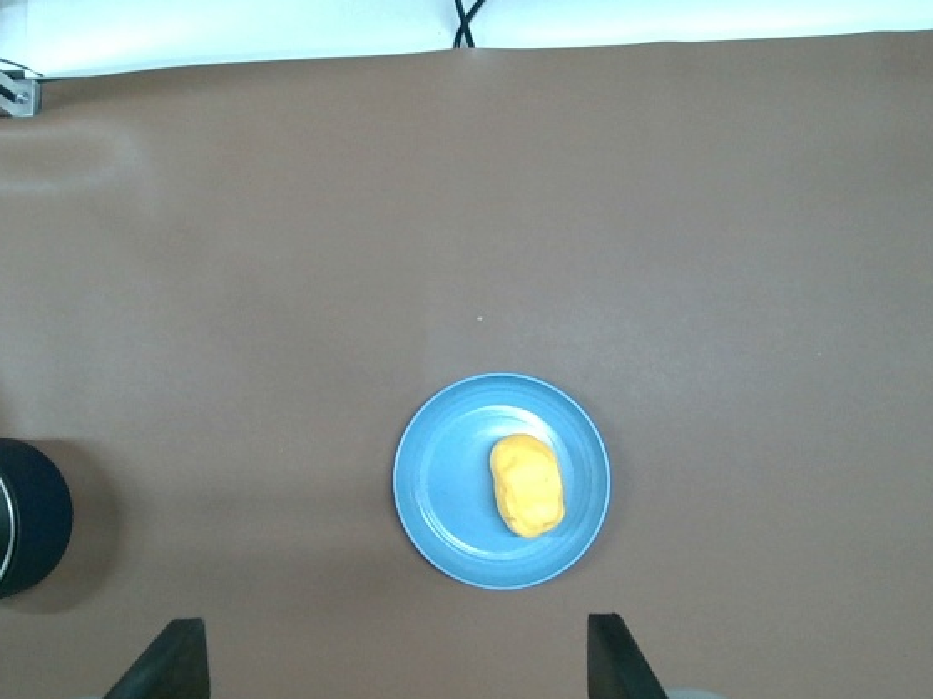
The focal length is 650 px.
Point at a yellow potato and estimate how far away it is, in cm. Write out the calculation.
Position in the image: (527, 477)
Opposite edges: (519, 435), (537, 536)
Size in the image = sqrt((537 - 519)^2 + (536 - 435)^2) = 103 px
Actual size ≈ 9.0 cm
Depth = focal length * actual size / size in the image = 650 * 9.0 / 103 = 56.8 cm
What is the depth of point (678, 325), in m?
0.604
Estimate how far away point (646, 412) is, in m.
0.604
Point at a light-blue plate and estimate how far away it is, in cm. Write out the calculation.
Position in the image: (442, 477)
Opposite edges: (424, 404), (578, 558)
Size in the image = sqrt((578 - 424)^2 + (558 - 404)^2) = 218 px
Actual size ≈ 19.9 cm
Depth = focal length * actual size / size in the image = 650 * 19.9 / 218 = 59.3 cm
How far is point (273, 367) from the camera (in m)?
0.637
